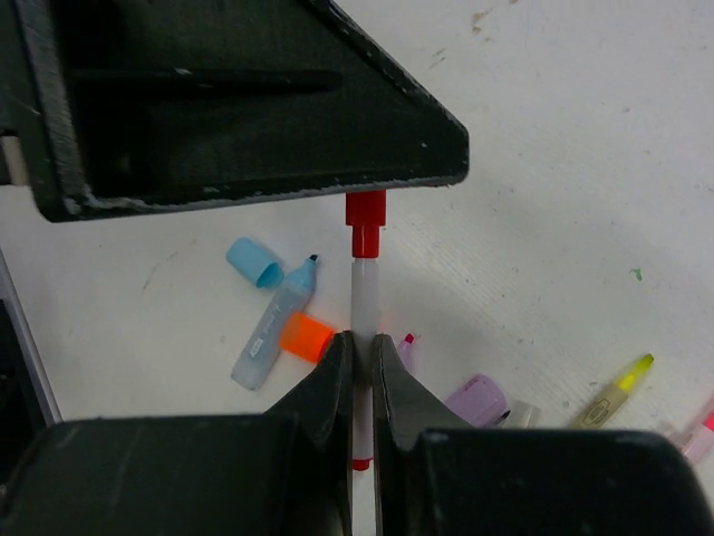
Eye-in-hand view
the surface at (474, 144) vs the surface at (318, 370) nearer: The surface at (318, 370).
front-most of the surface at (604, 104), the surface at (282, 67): The surface at (282, 67).
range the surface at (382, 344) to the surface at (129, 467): 9.8 centimetres.
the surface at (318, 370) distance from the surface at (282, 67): 6.7 centimetres.
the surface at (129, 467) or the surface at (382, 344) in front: The surface at (129, 467).
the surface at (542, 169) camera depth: 29.0 centimetres.
